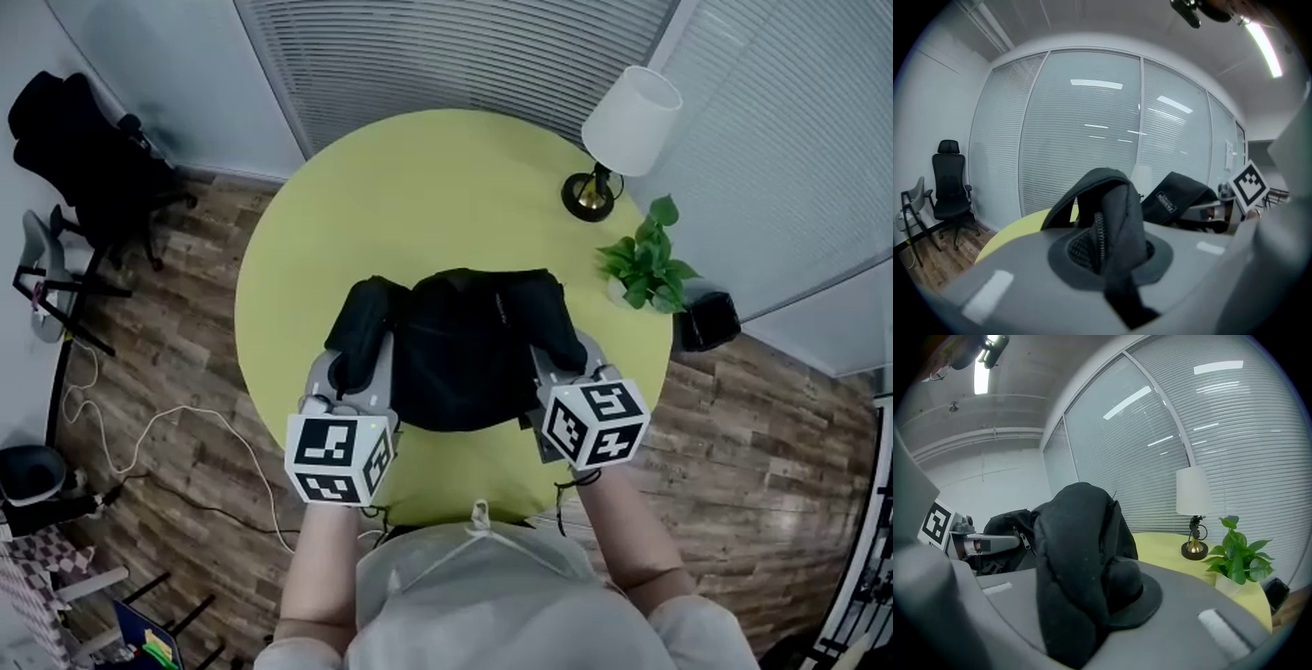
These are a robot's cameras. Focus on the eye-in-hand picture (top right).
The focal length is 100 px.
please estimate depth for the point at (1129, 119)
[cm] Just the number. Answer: 82.3
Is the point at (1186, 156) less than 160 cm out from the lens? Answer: Yes
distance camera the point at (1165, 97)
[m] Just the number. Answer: 0.832
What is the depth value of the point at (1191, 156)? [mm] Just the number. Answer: 900
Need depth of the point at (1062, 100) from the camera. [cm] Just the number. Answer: 76.9
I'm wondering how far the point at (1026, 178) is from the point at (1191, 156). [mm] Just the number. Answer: 1739
